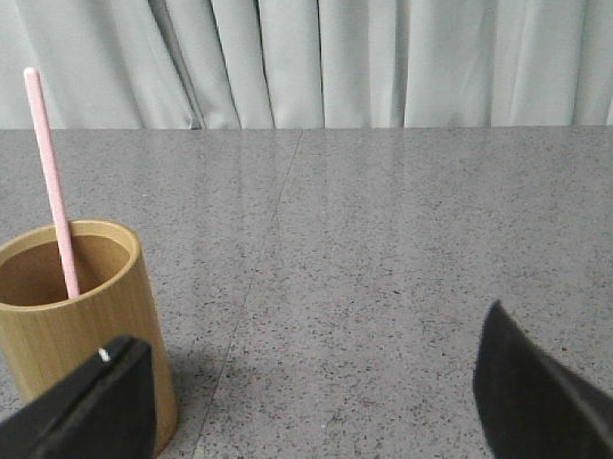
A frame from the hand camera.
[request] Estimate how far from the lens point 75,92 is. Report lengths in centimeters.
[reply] About 79cm from the camera.
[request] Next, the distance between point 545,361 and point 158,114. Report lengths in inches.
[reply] Just about 30in.
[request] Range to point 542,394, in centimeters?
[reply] Depth: 9cm.
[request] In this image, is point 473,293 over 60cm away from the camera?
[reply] no
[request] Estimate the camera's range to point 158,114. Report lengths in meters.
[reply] Its depth is about 0.79m.
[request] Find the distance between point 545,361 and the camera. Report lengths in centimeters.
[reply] About 10cm.
